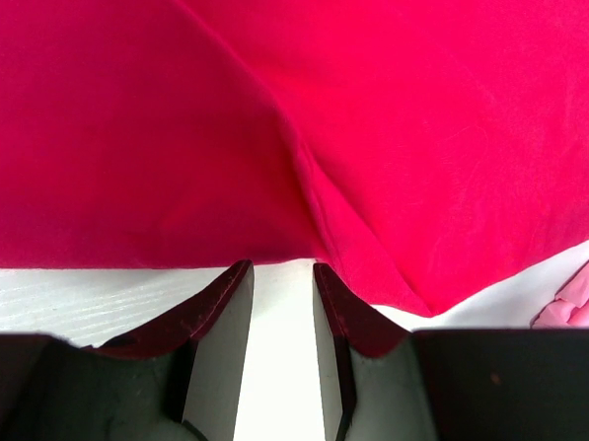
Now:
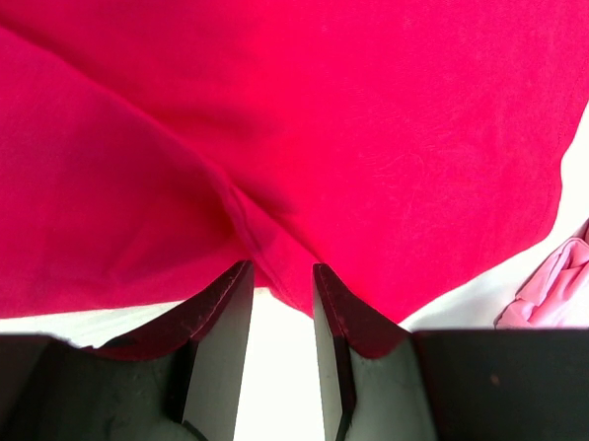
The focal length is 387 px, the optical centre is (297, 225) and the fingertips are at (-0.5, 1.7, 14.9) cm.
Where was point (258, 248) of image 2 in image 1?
[323, 213]
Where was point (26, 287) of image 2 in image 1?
[71, 233]
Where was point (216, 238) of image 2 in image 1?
[282, 197]
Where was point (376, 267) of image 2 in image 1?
[426, 250]
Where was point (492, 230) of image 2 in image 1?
[547, 220]
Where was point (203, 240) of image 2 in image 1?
[268, 199]
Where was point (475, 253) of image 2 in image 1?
[526, 243]
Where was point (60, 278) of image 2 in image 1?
[105, 229]
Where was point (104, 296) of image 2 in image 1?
[151, 254]
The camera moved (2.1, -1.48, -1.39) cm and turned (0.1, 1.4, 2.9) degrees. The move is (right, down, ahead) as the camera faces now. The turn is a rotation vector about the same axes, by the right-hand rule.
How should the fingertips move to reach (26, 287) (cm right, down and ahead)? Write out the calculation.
Match in image 1: (71, 233)
Lens distortion: small
Without the rotation = (71, 233) rotated by (-0.1, -1.4, -2.9) degrees = (59, 246)
Disparity in y = 246 - 287 = -41 px
Pixels from centre = 246 - 225 = 21 px
Depth = (focal length * move down - pixels from centre * move ahead) / disparity = (387 * (-1.48) - 21 * (-1.39)) / (-41) = (-572.76 - (-29.19)) / (-41) = -543.57 / (-41) = 13.3 cm
Right of the camera ≈ -9.5 cm
Down from the camera ≈ 2.2 cm
Offset = (right, down, depth) - fingertips = (-9.5, 2.2, 13.3) - (-0.5, 1.7, 14.9) = (-9.0, 0.5, -1.6) cm
Between the fingers? no
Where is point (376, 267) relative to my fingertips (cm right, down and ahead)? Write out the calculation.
Match in image 1: (426, 250)
Lens distortion: small
Without the rotation = (426, 250) rotated by (-0.1, -1.4, -2.9) degrees = (417, 244)
Disparity in x = 417 - 376 = 41 px
Pixels from centre = 417 - 297 = 120 px
Depth = (focal length * move right - pixels from centre * move ahead) / disparity = (387 * 2.1 - 120 * (-1.39)) / 41 = (812.7 - (-166.8)) / 41 = 979.5 / 41 = 23.9 cm
Right of the camera = (x - centre x) * depth / focal length = (376 - 297) * 23.9 / 387 = 4.9 cm
Down from the camera = (y - centre y) * depth / focal length = (267 - 225) * 23.9 / 387 = 2.6 cm
Offset = (right, down, depth) - fingertips = (4.9, 2.6, 23.9) - (-0.5, 1.7, 14.9) = (5.4, 0.9, 9.0) cm
Between the fingers? no
